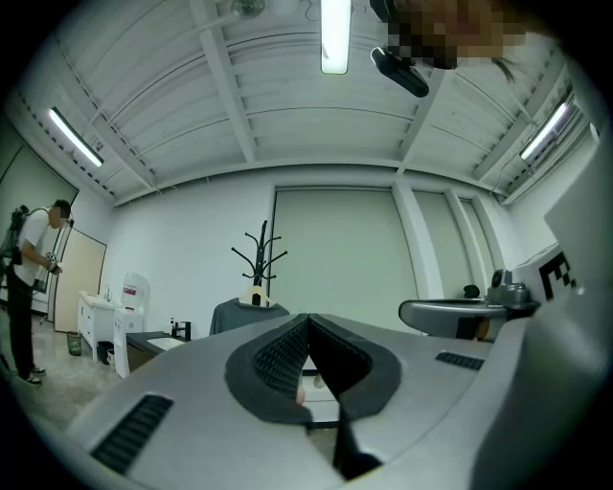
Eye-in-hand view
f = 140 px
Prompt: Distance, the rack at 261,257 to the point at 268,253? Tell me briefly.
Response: It's about 0.50 metres.

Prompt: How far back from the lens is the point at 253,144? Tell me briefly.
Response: About 1.44 metres from the camera.

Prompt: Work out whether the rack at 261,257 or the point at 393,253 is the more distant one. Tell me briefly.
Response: The more distant is the point at 393,253.

